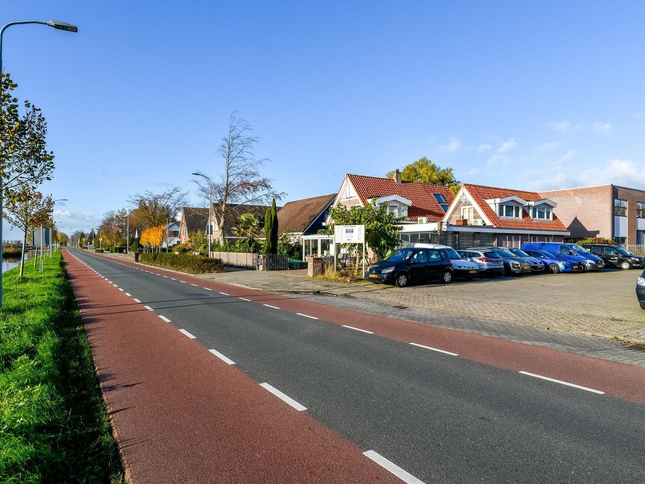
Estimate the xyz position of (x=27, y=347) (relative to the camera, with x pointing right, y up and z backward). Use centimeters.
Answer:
(-471, -168, -686)

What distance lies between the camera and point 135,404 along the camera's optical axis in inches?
189

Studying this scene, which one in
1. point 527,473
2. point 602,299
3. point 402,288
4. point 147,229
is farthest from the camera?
point 147,229

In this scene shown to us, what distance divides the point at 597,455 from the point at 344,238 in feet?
55.0

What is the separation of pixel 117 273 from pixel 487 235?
25.7 meters

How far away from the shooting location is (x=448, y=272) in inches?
753

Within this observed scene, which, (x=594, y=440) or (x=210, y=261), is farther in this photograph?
(x=210, y=261)

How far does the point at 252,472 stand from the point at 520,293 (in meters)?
14.4

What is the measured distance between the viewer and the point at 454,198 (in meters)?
36.5

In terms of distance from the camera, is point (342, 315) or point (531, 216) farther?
point (531, 216)

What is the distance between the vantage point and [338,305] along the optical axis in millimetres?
13084

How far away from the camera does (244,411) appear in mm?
4545

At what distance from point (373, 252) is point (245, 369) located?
21761 mm

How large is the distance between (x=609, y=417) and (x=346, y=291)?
40.4ft

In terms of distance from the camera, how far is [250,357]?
22.2 ft

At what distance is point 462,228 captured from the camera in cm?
2825

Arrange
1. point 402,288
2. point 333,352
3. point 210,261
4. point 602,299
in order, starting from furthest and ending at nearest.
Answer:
point 210,261, point 402,288, point 602,299, point 333,352

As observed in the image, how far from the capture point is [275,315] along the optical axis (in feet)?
35.9

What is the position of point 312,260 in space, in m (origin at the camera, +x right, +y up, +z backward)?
(-0.53, -1.01, -22.78)

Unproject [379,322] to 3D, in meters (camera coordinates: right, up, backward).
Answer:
(1.39, -1.94, -10.07)

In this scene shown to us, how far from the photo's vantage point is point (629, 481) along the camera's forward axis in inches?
123

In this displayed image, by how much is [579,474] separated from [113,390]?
16.6 ft
